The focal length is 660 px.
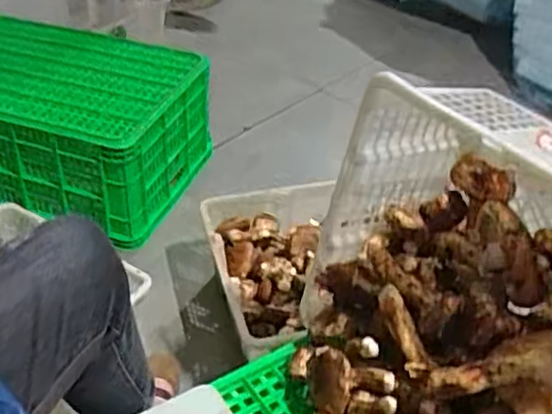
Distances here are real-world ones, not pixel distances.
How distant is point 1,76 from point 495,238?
1125mm

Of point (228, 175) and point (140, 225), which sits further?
point (228, 175)

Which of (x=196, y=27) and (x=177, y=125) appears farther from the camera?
(x=196, y=27)

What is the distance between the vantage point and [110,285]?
63.5 centimetres

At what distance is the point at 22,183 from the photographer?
1.336 meters

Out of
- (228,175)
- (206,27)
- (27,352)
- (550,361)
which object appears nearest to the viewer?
(27,352)

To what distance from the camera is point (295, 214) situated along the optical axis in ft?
4.030

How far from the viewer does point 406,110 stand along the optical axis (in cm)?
68.3

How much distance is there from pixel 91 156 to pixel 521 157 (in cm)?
85.1

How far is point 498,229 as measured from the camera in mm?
702

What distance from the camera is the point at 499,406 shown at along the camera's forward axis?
0.648 meters

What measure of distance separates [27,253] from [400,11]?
73.85 inches

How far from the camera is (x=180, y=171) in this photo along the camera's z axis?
1501 mm

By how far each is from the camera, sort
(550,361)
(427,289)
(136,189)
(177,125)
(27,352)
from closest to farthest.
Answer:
(27,352), (550,361), (427,289), (136,189), (177,125)

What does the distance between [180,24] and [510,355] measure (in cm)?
180.0

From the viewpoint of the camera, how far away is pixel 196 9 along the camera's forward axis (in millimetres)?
2148

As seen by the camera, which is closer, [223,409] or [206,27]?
[223,409]

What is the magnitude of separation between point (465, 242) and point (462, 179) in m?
0.069

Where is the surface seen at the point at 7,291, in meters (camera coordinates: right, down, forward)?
(-0.235, 0.074, 0.562)

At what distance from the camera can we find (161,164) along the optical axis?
53.55 inches

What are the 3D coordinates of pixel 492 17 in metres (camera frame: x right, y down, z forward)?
(0.625, -0.550, 1.956)

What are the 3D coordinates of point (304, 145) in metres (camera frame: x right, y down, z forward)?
(0.067, -0.150, 1.608)

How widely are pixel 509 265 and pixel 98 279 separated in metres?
0.418
